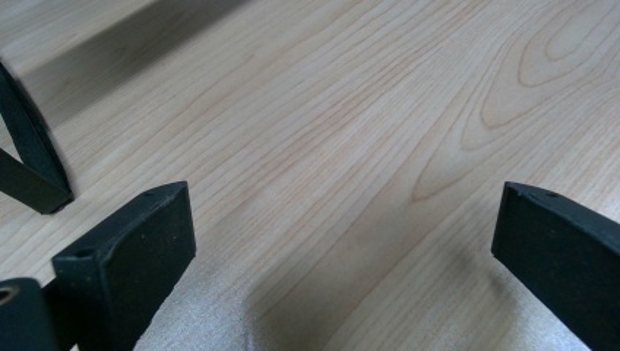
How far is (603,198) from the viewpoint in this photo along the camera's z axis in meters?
0.144

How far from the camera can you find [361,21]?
0.240 metres

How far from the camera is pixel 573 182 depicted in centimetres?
15.0

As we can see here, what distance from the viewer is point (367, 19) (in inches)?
9.44

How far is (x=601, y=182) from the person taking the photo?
0.487 feet

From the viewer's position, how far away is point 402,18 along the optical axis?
23.4 centimetres

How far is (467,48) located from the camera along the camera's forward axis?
0.207 m
